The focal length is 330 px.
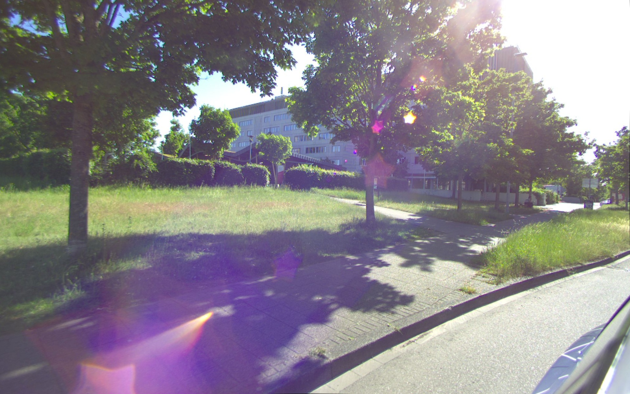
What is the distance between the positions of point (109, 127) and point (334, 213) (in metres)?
15.4

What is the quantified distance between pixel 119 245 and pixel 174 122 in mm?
28399

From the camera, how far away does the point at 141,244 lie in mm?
6499

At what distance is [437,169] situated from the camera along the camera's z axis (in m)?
17.0

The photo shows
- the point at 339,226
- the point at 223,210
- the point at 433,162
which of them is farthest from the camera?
the point at 433,162

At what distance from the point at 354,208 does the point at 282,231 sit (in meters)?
7.66

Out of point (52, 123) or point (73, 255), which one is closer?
point (73, 255)

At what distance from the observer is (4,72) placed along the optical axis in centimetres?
394

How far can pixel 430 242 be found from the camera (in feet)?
27.5

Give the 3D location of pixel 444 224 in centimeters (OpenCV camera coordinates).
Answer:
(530, 117, 1289)

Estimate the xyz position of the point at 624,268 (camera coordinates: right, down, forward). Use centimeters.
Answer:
(687, 158, 712)

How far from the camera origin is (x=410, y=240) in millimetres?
8639

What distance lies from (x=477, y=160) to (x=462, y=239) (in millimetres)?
6782

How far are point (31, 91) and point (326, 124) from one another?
24.9 ft

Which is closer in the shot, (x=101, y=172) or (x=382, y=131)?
(x=382, y=131)

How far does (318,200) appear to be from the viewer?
755 inches

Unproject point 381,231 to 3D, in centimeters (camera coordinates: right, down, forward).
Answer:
(199, 103, 914)

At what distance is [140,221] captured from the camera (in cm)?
979

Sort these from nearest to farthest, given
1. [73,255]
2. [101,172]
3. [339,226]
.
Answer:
[73,255] → [339,226] → [101,172]

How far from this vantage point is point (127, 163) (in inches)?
795

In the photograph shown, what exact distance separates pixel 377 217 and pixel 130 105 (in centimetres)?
964

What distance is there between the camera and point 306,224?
33.8 ft

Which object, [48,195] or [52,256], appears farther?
[48,195]
